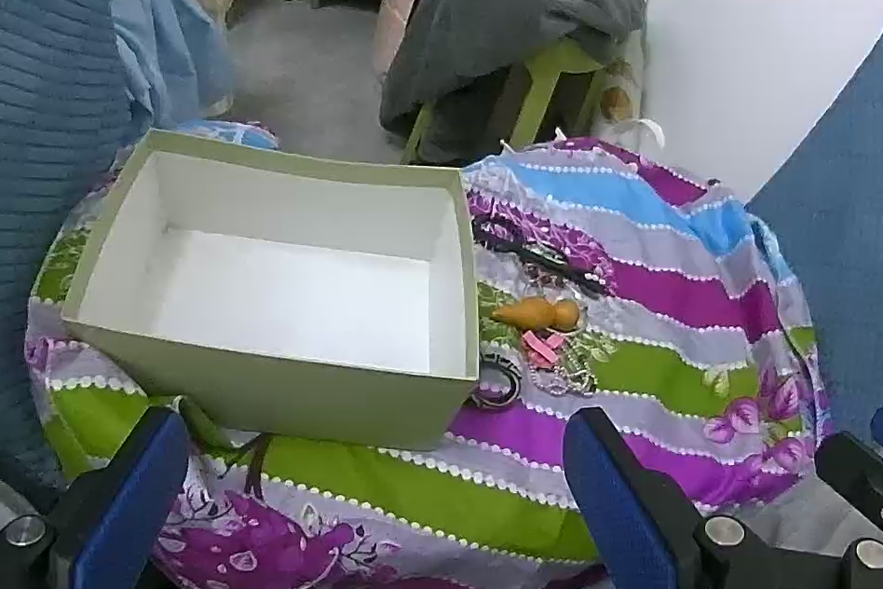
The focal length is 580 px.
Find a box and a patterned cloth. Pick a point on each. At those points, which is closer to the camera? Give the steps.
Box: pixel (295, 294), depth: about 46.7 cm
Patterned cloth: pixel (694, 345), depth: about 51.6 cm
Depths: 46.7 < 51.6
Closer: box
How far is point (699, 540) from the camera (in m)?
0.071
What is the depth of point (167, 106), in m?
0.586
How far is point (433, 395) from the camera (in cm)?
32.5
